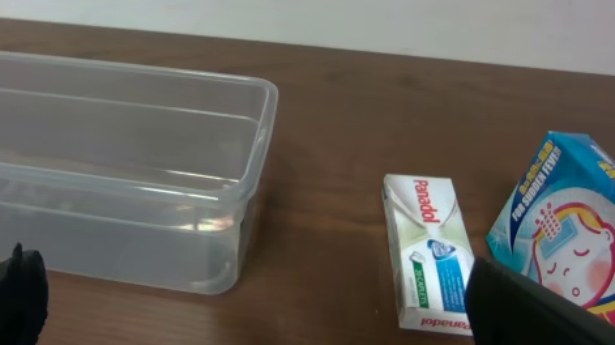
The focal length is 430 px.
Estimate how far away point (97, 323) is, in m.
0.26
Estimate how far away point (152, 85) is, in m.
0.33
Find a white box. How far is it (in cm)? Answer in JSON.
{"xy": [432, 259], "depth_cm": 27.1}
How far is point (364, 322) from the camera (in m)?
0.27
